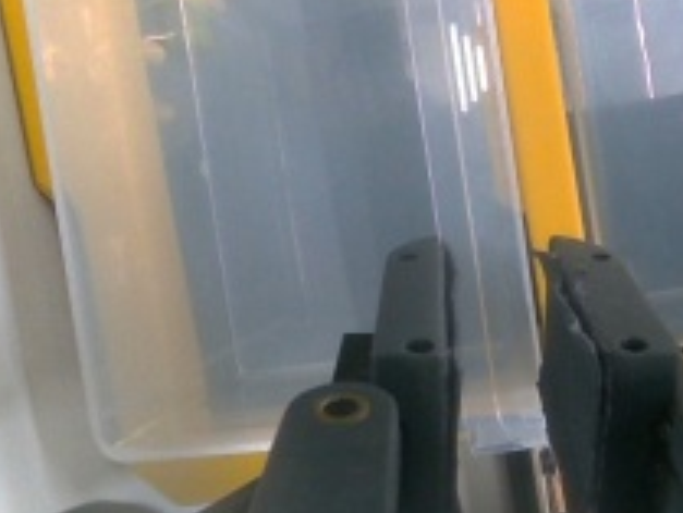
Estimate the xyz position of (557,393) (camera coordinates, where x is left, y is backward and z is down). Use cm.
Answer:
(-2.6, -8.2, 1.6)

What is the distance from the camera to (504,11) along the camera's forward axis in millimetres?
147

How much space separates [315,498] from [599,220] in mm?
116

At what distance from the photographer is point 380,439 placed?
6.5 centimetres

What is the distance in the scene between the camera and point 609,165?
154mm

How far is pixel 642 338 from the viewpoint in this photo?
7.3cm

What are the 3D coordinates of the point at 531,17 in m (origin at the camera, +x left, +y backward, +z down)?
(-0.040, -0.146, -0.050)

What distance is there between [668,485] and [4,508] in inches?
5.00

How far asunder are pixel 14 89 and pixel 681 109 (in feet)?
0.484

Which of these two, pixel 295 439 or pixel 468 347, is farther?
pixel 468 347

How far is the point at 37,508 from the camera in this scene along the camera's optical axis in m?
0.155

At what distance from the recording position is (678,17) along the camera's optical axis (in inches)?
5.92

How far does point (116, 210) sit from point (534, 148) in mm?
83

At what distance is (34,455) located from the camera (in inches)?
6.16

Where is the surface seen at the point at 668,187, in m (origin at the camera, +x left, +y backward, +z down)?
(-0.073, -0.151, -0.015)

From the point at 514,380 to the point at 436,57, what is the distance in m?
0.042

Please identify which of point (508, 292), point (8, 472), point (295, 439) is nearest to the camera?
point (295, 439)

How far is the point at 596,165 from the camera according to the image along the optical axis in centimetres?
15.4

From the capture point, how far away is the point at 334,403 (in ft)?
0.234

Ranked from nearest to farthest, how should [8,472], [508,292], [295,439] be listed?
[295,439] → [508,292] → [8,472]

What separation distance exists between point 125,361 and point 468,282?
0.063m
